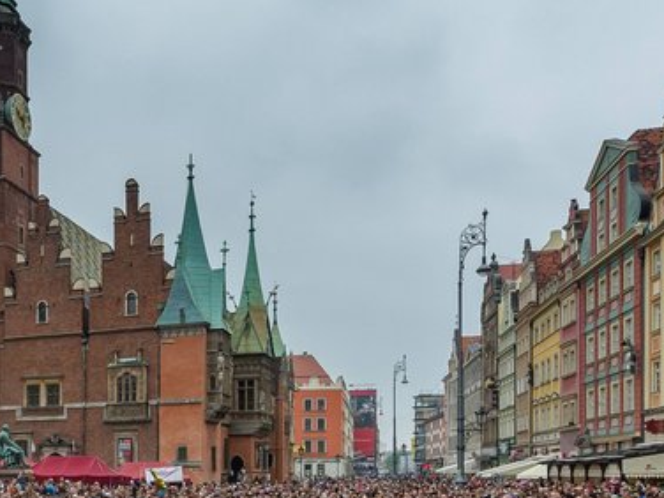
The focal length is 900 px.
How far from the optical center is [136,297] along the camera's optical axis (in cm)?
5772

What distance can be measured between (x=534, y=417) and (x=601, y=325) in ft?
52.2

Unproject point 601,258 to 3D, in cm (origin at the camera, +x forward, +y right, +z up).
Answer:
(4642, 1327, -60)

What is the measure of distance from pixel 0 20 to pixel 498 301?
4287cm

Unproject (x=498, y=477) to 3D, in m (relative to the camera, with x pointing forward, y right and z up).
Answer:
(42.69, 7.83, -10.84)

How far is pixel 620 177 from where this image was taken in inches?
1778

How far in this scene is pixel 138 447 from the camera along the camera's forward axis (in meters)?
56.2

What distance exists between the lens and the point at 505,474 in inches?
1549

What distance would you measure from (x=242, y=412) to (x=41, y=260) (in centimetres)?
1710

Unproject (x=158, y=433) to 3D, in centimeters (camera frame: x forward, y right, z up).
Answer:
(5574, -1103, -1167)

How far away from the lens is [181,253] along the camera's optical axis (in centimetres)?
5986

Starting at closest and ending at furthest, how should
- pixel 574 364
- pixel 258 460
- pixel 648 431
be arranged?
pixel 648 431 < pixel 574 364 < pixel 258 460

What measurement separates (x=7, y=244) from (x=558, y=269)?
119 ft

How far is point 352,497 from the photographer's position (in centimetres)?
2846

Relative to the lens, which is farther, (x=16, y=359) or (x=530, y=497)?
(x=16, y=359)

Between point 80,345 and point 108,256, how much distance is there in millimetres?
6110

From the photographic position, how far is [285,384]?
76.5m

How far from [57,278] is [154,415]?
1164 centimetres

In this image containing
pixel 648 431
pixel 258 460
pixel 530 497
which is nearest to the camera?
pixel 530 497

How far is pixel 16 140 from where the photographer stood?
62.7 meters

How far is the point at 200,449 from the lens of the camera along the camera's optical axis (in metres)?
54.9

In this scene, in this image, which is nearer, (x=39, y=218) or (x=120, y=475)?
(x=120, y=475)
